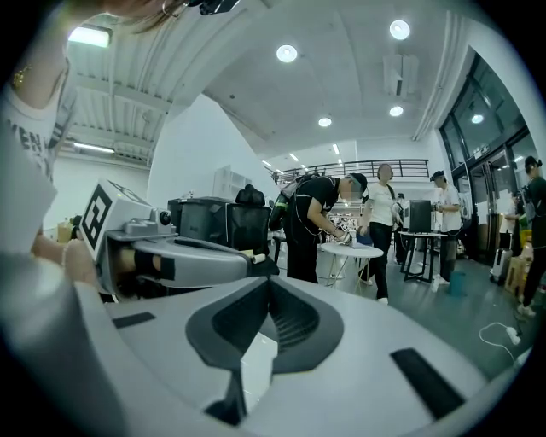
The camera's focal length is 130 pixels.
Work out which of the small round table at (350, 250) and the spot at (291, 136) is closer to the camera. The small round table at (350, 250).
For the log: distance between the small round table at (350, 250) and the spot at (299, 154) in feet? ~25.0 feet.
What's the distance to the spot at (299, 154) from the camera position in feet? ~24.0 feet.
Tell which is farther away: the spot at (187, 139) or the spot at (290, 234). The spot at (187, 139).
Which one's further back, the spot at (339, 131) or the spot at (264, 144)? The spot at (264, 144).
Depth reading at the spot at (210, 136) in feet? ~8.1 feet.
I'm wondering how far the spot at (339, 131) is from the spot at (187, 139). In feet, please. ~20.2 feet.
